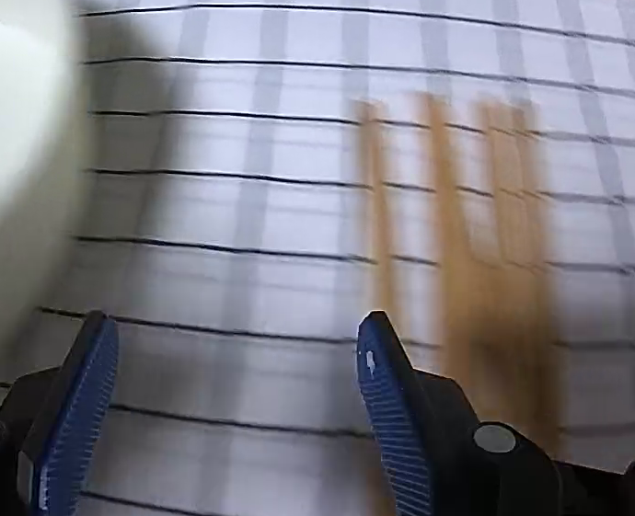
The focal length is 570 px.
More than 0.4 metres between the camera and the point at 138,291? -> No
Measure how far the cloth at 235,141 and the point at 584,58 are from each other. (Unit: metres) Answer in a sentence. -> It comes to 0.222 metres.
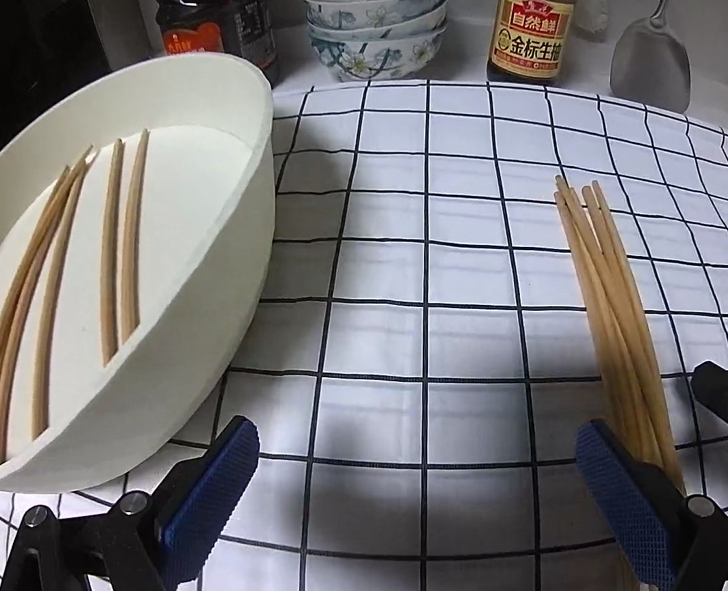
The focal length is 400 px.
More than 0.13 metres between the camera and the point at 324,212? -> Yes
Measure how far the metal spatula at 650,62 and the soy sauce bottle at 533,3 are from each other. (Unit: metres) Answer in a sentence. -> It comes to 0.124 metres.
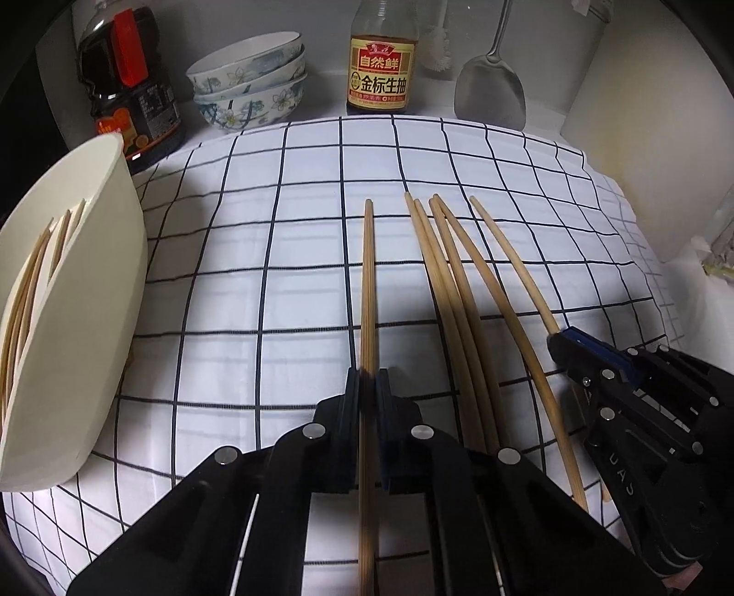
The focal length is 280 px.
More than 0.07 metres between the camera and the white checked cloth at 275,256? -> Yes
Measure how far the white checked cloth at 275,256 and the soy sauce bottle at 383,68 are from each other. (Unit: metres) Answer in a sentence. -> It comes to 0.201 metres.
